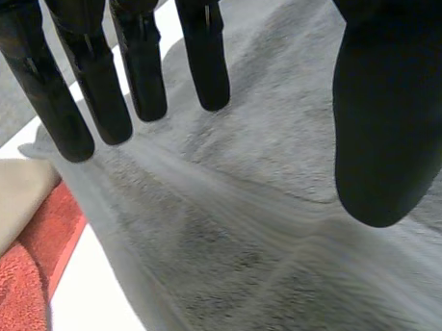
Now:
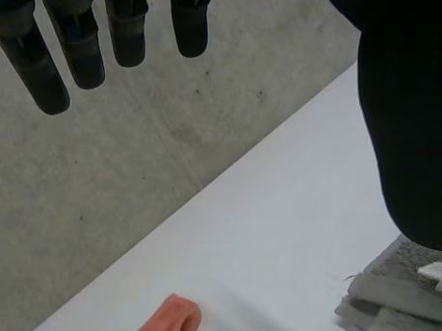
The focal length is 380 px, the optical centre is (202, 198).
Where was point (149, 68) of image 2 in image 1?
out of view
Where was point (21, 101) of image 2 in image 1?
out of view
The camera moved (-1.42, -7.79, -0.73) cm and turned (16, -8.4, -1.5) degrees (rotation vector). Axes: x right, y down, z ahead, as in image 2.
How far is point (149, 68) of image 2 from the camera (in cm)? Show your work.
Match in image 1: out of view, so can't triangulate
Estimated depth ≈ 66.6 cm
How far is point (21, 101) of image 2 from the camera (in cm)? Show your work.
Match in image 1: out of view, so can't triangulate
Estimated depth ≈ 59.5 cm
